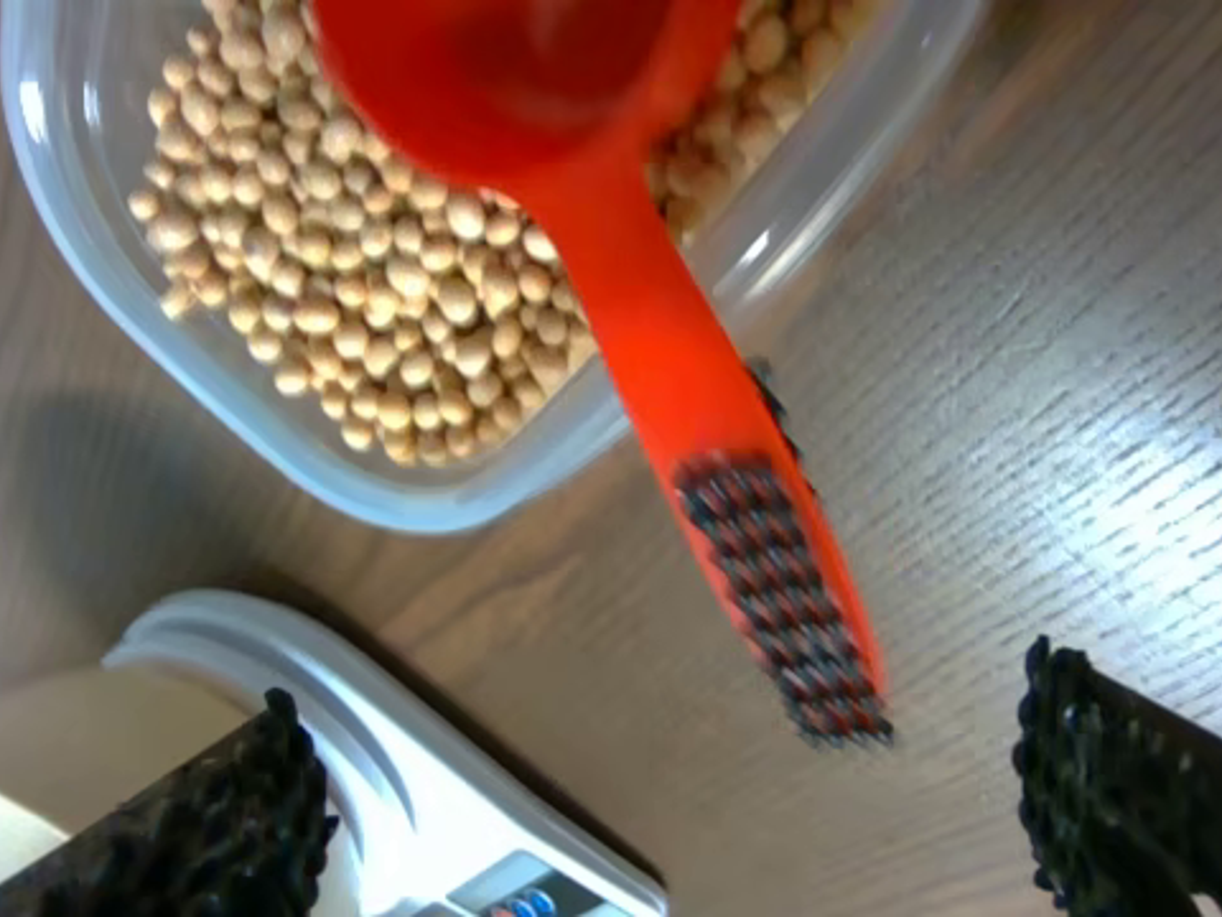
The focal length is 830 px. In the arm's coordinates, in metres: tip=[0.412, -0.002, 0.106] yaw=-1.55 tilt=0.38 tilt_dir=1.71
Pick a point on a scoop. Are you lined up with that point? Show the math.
Scoop: pixel (528, 92)
Where the gripper would land: (724, 597)
Error right in the image: about -0.039 m
Error up in the image: about 0.066 m
Image right, in the arm's axes = (cos(yaw), sin(yaw)) = (cos(-1.55), sin(-1.55)) = (0.021, -1.000)
Image up, in the arm's axes = (-sin(yaw), cos(yaw)) = (1.000, 0.021)
Move = error right * image right + error up * image up = -0.039 * (0.021, -1.000) + 0.066 * (1.000, 0.021) = (0.065, 0.040) m
New position = tip + move = (0.412, -0.002) + (0.065, 0.040) = (0.477, 0.038) m
Distance to move = sqrt(0.065^2 + 0.040^2) = 0.076 m
Lined up (within 0.02 m)? 0.076 >= 0.02, so no
